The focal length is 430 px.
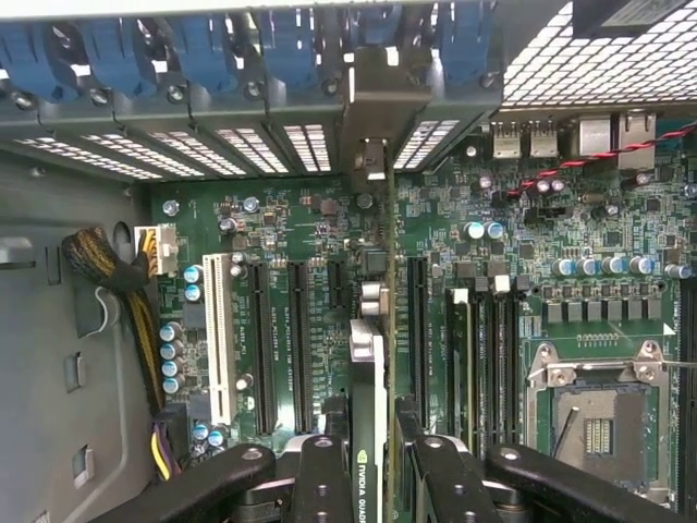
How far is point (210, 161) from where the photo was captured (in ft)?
0.570

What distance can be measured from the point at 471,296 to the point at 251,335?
11.5 centimetres

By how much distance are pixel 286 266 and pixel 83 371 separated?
0.100 meters

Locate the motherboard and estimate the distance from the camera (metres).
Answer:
(545, 283), 0.224 metres

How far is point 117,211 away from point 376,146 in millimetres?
133

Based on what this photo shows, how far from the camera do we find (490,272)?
0.220 meters

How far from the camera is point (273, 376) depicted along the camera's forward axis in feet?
0.742

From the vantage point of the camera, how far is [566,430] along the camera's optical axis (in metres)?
0.181

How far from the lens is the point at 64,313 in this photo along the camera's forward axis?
0.163 metres

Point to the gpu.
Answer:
[376, 361]

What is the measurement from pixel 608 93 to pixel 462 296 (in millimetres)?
103

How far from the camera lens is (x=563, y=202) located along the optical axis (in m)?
0.221

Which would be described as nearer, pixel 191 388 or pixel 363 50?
pixel 363 50

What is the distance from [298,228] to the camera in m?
0.223

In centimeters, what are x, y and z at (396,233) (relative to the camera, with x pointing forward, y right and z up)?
(22.3, 2.6, 1.7)

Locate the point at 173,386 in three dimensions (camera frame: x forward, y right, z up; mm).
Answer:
(221, -90, -62)

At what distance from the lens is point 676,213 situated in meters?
0.222

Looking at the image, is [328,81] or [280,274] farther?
[280,274]

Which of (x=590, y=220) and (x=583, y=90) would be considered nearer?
(x=583, y=90)
